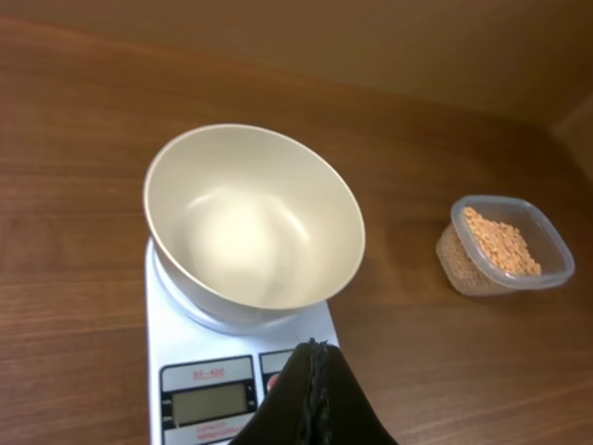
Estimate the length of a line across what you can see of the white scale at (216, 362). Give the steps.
Real span ≈ 15.0 cm
Edges: (149, 343), (336, 337)
Apparent span = √((336 - 149)² + (343 - 337)²) = 187 px
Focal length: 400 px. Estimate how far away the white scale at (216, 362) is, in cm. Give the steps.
Distance from the camera = focal length · real span / apparent span = 400 · 15.0 / 187 = 32.1 cm
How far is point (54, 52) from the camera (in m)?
0.444
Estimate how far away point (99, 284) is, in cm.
31.6
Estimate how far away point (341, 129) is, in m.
0.578
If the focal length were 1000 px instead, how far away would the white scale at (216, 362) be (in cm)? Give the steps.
Distance from the camera = focal length · real span / apparent span = 1000 · 15.0 / 187 = 80.2 cm
